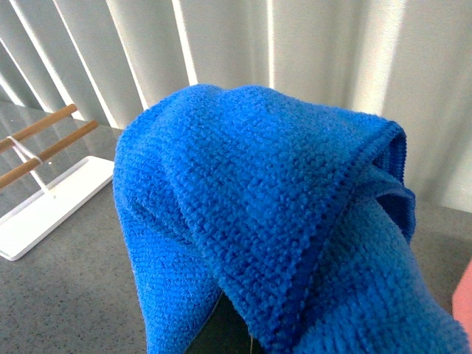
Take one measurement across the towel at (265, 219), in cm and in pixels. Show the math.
Physical size ~ 10.5 cm
Endpoints: (119, 219), (414, 219)
Apparent size = 414 - 119 = 295 px
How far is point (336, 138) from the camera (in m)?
0.07
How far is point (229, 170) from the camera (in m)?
0.07
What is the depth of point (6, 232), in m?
0.50
